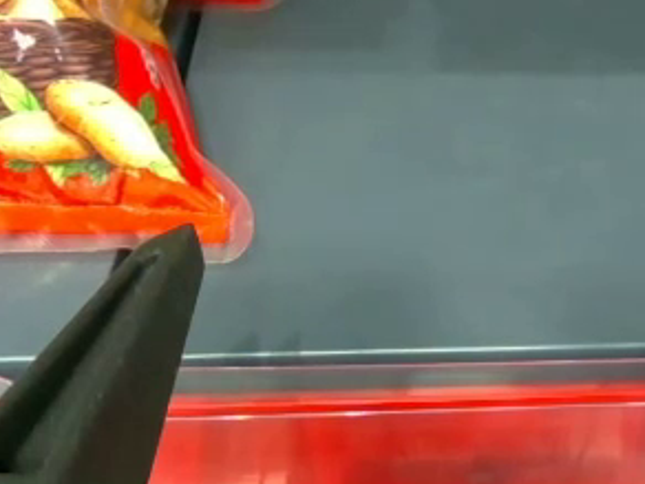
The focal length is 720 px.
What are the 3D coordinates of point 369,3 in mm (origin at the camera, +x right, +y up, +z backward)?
(20, 94, -293)

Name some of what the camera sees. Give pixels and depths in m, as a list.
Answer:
- red price rail [456, 463]: 0.179 m

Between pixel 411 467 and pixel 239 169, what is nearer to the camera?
pixel 411 467

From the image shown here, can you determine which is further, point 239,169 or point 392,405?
point 239,169

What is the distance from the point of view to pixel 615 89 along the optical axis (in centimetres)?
25.3

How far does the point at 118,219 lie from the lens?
0.21 m

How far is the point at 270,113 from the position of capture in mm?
248

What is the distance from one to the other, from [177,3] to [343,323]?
5.92 inches

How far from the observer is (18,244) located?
0.690 feet

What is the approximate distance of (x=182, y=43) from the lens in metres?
0.27

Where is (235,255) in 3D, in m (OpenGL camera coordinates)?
(-0.023, -0.004, -0.207)

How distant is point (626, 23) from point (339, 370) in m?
0.20

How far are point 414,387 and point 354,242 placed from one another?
4.9 centimetres

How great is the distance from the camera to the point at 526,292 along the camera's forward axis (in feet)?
0.64

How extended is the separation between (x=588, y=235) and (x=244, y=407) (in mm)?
110

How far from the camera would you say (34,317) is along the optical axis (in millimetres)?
196

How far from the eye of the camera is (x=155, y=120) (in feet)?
0.66
